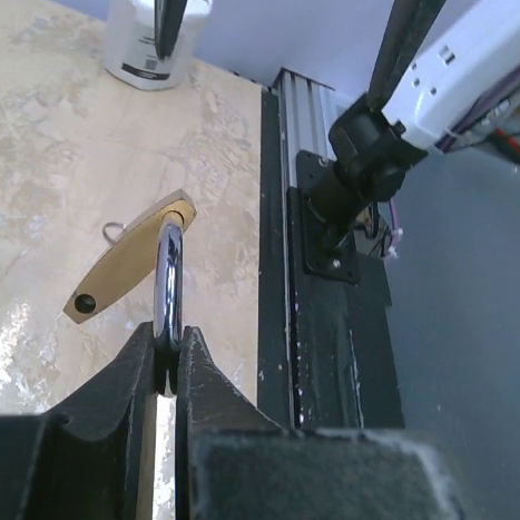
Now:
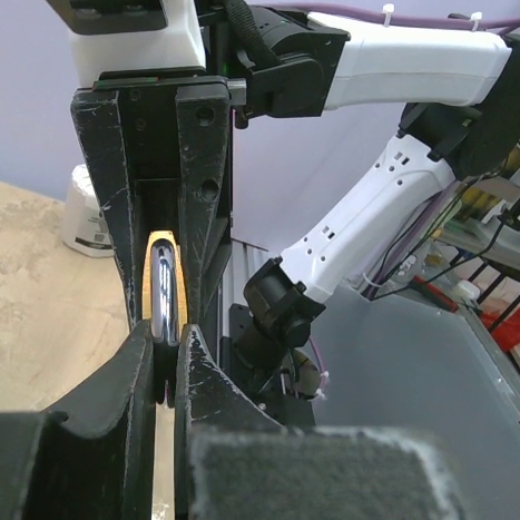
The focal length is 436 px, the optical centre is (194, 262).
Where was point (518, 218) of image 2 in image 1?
out of view
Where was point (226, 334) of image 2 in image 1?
[294, 184]
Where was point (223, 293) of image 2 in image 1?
[287, 137]
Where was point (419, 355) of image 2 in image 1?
[492, 216]
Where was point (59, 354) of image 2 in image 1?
[118, 201]
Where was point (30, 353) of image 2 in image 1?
[87, 199]
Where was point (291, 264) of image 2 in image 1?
[396, 101]
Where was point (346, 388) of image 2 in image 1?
[419, 247]
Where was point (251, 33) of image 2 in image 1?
out of view
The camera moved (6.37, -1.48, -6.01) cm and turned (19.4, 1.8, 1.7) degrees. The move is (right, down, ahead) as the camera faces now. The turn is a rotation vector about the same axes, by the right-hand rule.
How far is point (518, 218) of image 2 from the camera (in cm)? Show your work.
In image 1: out of view, so can't triangulate
Depth ~ 124.0 cm
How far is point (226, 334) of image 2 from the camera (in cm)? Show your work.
In image 1: (294, 184)
Lens distortion: small
Corrected for the turn = (294, 184) rotated by (-19.4, -1.8, -1.7) degrees = (279, 330)
Parallax in x = 279 - 226 = 53 px
Pixels from centre = 279 - 194 = 85 px
Depth = (focal length * move right - pixels from centre * move ahead) / parallax = (436 * 6.37 - 85 * (-6.01)) / 53 = (2777.32 - (-510.85)) / 53 = 3288.17 / 53 = 62.0 cm
